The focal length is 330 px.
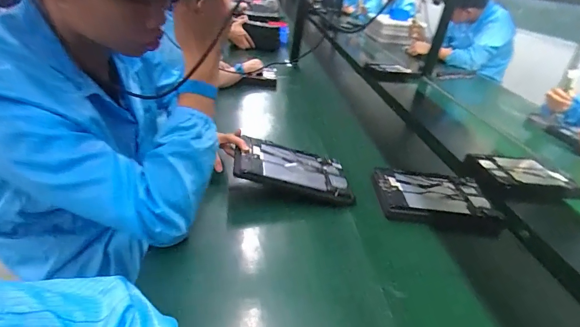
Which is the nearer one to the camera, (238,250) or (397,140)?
(238,250)

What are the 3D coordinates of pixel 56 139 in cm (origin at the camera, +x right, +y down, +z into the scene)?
(-30.9, -3.2, 43.9)

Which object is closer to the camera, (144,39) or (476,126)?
(144,39)

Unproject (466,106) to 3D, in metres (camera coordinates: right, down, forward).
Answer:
(1.010, -0.329, 1.903)

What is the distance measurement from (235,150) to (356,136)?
2.626ft

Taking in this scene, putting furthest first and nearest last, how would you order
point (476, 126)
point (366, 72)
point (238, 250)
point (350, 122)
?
point (476, 126)
point (366, 72)
point (350, 122)
point (238, 250)

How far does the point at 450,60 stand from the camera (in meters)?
1.938

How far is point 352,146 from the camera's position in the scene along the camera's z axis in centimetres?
139.1

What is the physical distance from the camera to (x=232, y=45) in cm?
172.3

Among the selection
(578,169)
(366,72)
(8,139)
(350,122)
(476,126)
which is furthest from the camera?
(476,126)

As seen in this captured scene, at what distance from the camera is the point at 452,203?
0.698 metres

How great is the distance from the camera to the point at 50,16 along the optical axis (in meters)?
0.478

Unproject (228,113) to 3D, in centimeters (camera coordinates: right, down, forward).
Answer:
(-22.0, -18.1, 119.5)

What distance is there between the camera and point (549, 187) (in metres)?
0.796

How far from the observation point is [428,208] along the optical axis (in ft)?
2.219

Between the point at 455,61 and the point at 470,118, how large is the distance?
348 millimetres

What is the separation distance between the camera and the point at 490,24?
185.0 centimetres

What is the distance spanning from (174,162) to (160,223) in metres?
0.091

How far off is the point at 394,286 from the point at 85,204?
0.477m

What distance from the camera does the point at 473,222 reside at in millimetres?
641

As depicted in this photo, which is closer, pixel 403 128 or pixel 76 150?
pixel 76 150

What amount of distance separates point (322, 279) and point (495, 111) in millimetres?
1908

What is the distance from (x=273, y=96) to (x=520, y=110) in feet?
5.098
